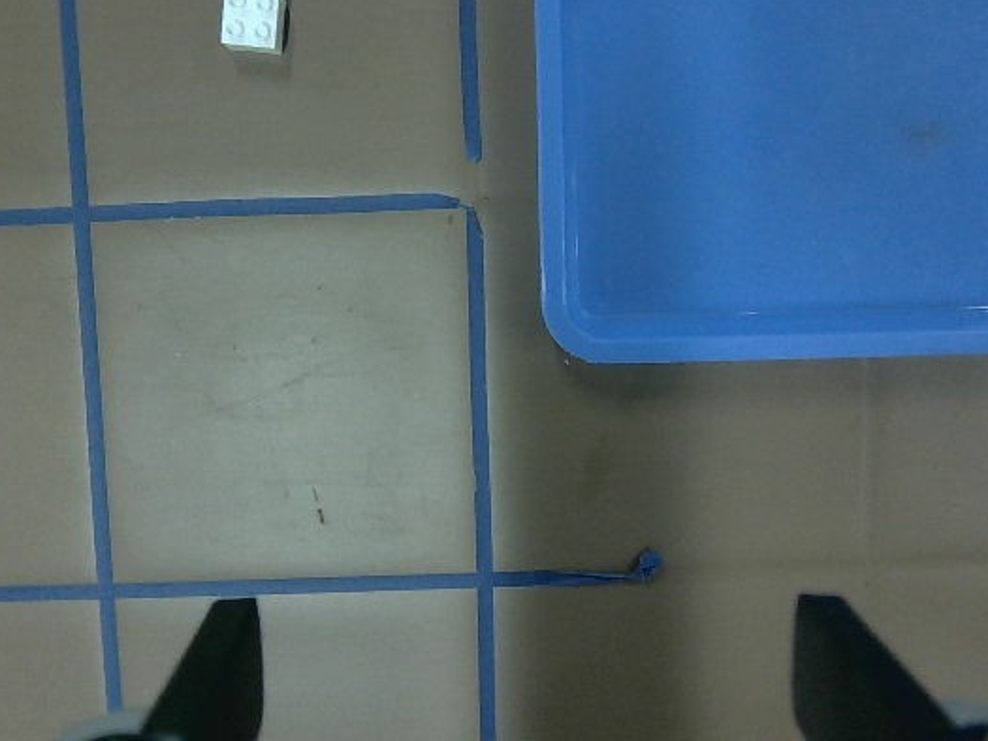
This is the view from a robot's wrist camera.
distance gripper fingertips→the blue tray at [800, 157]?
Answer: Roughly 0.435 meters
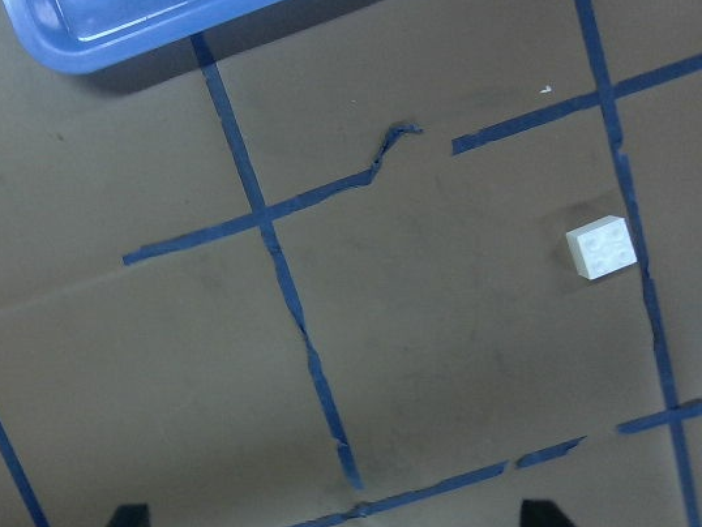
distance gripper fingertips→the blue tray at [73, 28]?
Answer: Roughly 0.361 meters
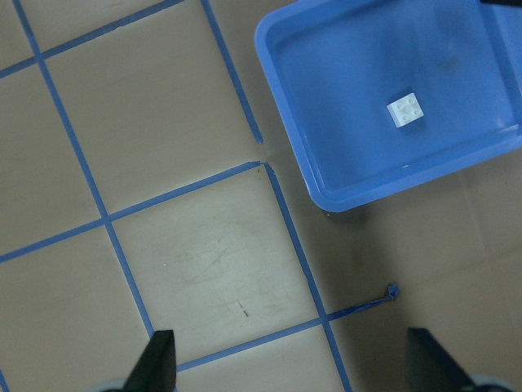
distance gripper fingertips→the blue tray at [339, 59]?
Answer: Roughly 0.428 meters
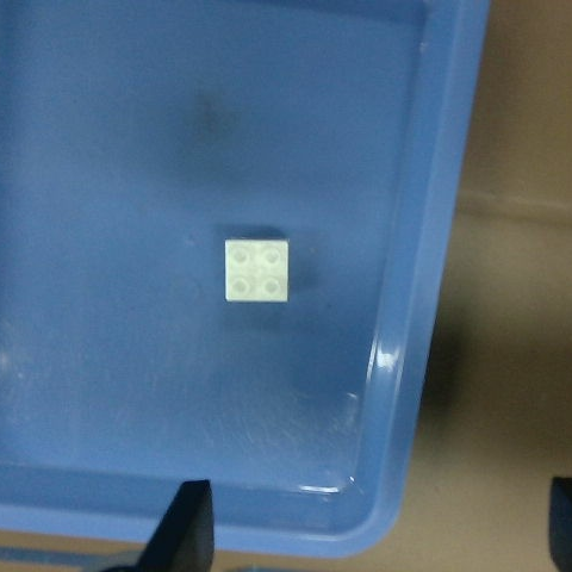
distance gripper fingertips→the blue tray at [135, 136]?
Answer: Roughly 0.248 meters
